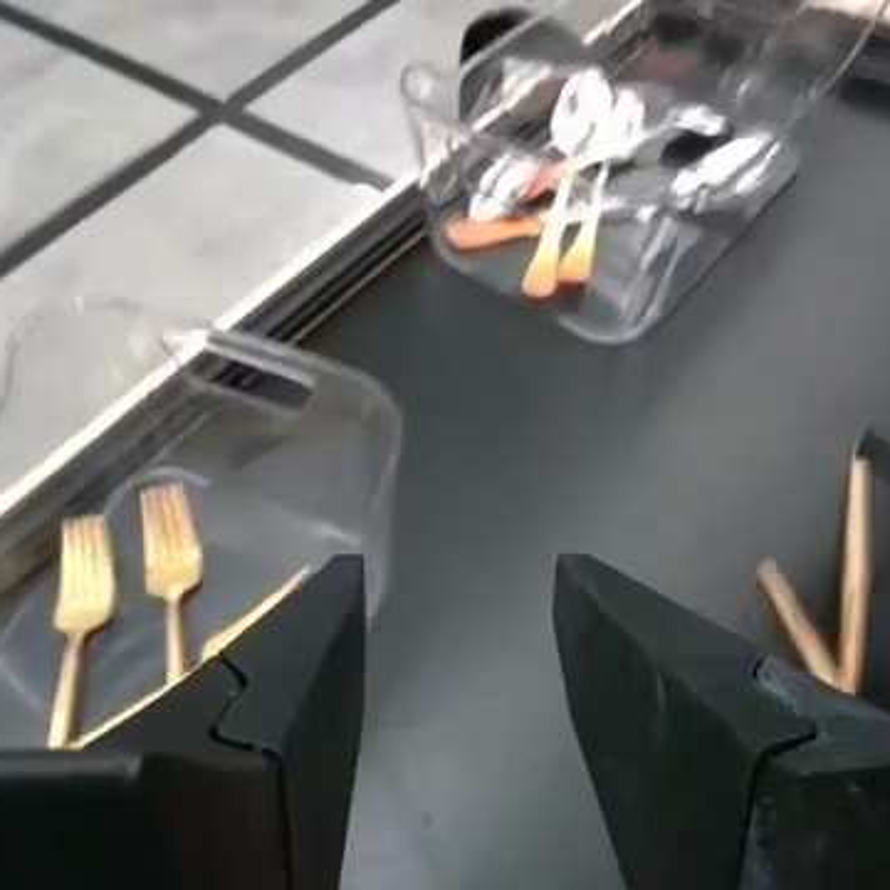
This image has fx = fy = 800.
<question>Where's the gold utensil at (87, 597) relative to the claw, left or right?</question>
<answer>left</answer>
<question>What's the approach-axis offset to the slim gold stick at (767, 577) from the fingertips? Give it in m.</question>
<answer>about 0.216 meters</answer>
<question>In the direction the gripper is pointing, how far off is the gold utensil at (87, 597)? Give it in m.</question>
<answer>about 0.220 meters</answer>
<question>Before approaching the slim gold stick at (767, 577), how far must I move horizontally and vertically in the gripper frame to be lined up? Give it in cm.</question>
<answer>15.6 centimeters to the right, 11.6 centimeters down</answer>
